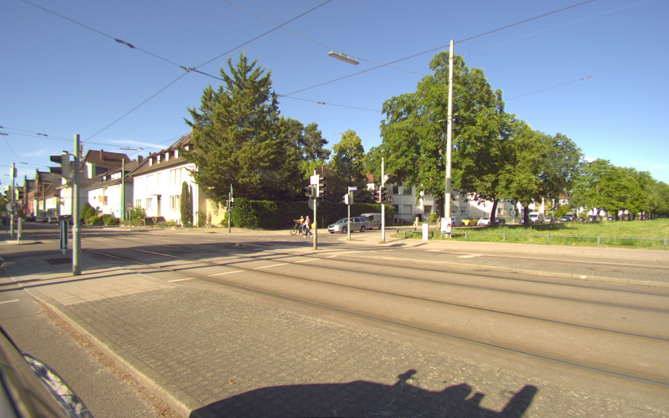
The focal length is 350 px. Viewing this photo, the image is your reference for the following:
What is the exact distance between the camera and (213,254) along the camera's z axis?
1310 cm

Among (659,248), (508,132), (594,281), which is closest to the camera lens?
(594,281)

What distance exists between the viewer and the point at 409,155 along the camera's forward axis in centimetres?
2629

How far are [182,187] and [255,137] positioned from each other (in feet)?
35.0

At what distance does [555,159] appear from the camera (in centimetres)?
3588

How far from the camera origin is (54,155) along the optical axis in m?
8.26

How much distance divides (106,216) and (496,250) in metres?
60.7

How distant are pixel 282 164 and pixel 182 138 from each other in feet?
84.9

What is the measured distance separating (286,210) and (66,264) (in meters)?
25.7

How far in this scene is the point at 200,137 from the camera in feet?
112

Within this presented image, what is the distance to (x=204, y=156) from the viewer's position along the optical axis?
3183 cm

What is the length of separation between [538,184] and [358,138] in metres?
26.3

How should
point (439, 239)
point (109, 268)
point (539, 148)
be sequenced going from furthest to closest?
point (539, 148) → point (439, 239) → point (109, 268)

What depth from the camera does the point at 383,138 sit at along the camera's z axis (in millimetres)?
24325

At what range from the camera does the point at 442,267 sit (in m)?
9.33

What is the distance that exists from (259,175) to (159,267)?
25.5m

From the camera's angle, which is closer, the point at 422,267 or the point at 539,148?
the point at 422,267

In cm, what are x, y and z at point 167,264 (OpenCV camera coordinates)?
(-492, 168, 1059)

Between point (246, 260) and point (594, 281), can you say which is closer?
point (594, 281)

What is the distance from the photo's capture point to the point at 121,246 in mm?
17133

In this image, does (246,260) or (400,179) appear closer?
(246,260)

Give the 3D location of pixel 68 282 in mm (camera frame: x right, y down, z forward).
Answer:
(-5718, 1594, 7632)

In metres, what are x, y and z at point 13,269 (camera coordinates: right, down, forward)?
(-8.74, 1.65, 9.63)
